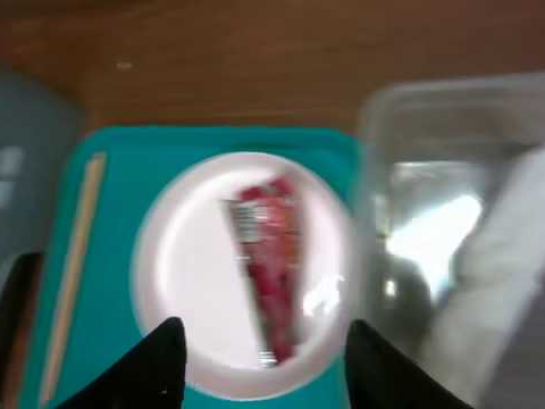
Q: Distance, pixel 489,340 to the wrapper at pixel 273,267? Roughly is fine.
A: The distance is about 0.14 meters.
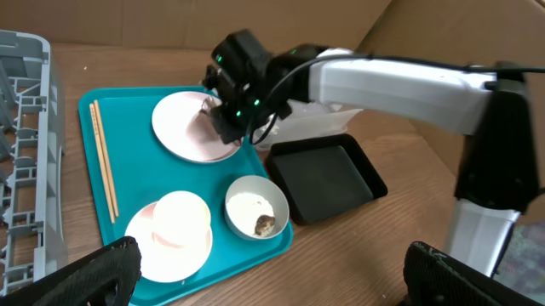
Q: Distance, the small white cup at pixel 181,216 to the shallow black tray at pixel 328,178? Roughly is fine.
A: The distance is about 0.38 meters.
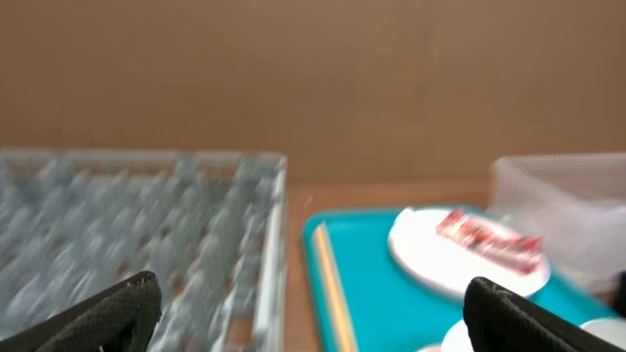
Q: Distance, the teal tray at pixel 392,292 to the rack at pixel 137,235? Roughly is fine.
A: The distance is about 0.33 meters.
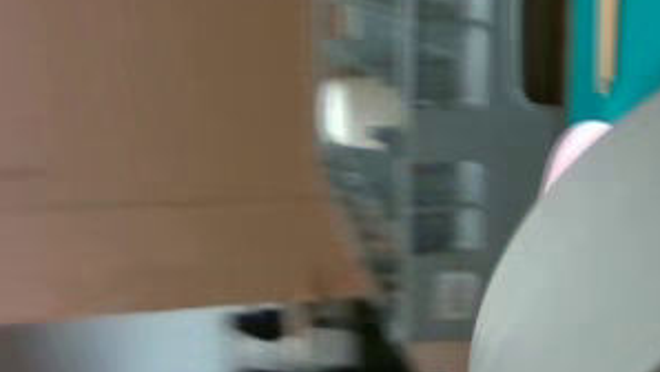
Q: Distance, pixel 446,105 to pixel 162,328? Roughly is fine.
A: The distance is about 2.97 meters.
